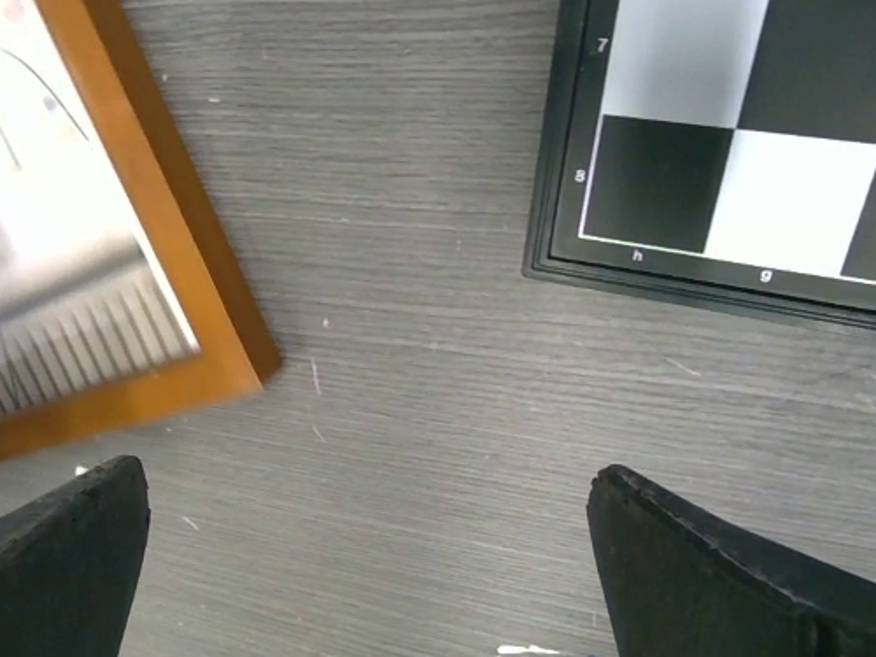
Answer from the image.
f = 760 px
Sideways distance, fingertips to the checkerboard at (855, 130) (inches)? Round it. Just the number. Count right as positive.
+5
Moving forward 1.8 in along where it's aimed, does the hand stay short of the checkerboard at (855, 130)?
Yes.
